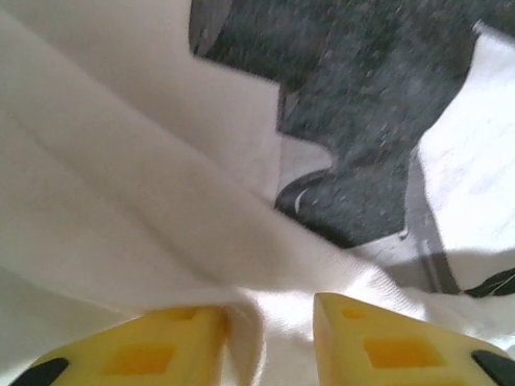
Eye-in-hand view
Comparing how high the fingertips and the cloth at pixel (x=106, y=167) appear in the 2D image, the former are lower.
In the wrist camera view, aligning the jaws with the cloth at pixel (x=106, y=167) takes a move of 0.036 m to the left and 0.032 m up.
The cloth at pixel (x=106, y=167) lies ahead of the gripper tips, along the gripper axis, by 0.010 m.
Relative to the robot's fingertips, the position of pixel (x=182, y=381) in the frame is lower.
